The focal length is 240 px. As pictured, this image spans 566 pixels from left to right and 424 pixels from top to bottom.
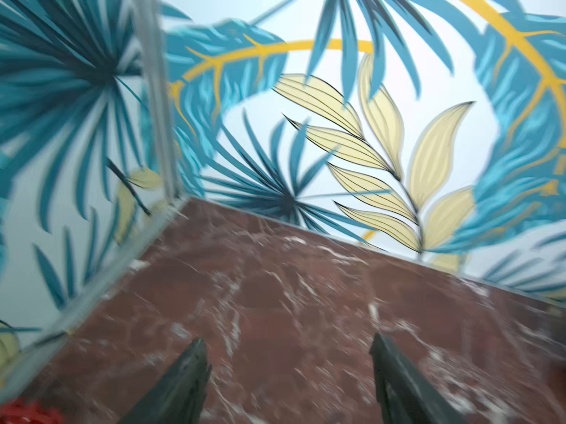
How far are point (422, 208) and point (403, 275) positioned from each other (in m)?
0.148

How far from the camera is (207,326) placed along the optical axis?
0.384m

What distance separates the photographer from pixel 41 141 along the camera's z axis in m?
0.319

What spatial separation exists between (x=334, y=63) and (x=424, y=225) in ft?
1.287

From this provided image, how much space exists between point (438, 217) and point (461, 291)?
16.8cm

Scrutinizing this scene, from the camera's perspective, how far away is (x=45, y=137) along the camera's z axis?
1.057ft

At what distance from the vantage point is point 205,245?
1.643ft

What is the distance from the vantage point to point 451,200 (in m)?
0.508

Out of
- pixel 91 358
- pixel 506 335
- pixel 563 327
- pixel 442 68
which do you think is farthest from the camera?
pixel 563 327

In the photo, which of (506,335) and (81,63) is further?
(506,335)

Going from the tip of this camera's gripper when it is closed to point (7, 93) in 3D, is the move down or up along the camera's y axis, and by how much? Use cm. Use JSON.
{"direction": "up", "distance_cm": 17.5}

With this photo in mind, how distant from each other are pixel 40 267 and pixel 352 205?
22.26 inches

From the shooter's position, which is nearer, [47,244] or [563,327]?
[47,244]

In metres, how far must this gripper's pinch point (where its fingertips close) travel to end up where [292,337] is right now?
0.334

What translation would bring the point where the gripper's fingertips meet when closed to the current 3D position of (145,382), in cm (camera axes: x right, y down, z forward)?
(-18.5, 16.2, 22.4)

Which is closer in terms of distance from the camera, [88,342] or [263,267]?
[88,342]

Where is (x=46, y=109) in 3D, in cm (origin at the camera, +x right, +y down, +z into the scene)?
(-30.7, -12.5, 31.6)

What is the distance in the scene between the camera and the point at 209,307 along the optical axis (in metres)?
0.407

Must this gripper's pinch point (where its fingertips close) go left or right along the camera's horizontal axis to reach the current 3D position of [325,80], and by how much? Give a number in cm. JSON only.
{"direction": "right", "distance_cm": 7.5}

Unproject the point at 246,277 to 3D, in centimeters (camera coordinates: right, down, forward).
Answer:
(-6.9, 12.0, 46.3)

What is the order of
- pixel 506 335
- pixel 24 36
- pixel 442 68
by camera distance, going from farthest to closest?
pixel 506 335
pixel 442 68
pixel 24 36

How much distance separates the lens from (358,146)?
482mm

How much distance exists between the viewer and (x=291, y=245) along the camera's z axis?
21.42 inches

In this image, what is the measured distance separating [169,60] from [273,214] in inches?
14.67

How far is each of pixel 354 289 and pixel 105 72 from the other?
1.866ft

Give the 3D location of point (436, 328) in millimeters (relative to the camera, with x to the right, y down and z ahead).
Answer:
(300, 212, 455)

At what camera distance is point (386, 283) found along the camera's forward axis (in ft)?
1.681
